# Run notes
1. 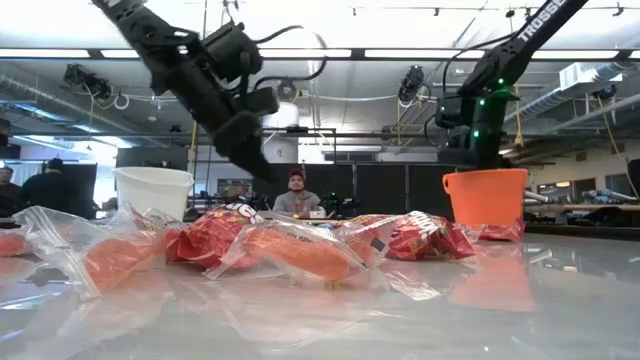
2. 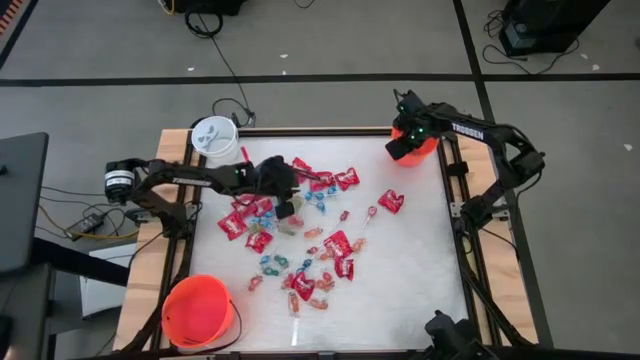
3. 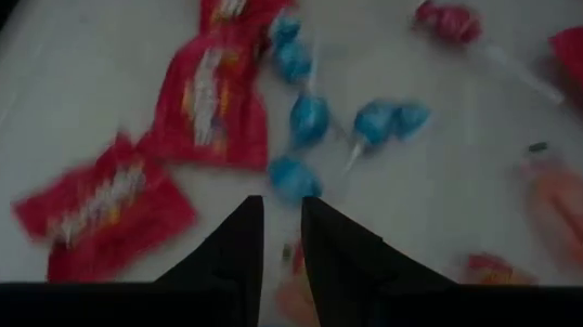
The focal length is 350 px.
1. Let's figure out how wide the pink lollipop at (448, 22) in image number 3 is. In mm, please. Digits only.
21
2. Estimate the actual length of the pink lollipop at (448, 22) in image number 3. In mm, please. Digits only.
37
